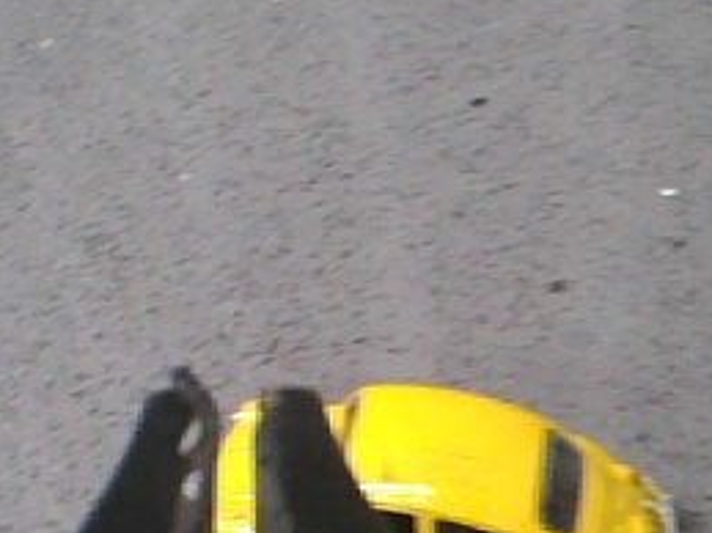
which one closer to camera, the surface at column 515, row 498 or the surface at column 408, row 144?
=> The surface at column 515, row 498 is closer to the camera.
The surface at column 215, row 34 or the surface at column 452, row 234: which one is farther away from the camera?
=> The surface at column 215, row 34 is farther.
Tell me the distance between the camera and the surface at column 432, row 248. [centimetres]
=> Roughly 41.0 centimetres.
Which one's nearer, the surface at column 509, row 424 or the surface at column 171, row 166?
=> The surface at column 509, row 424 is in front.
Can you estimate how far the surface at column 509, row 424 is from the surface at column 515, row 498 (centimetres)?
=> I'd say 2.0 centimetres.
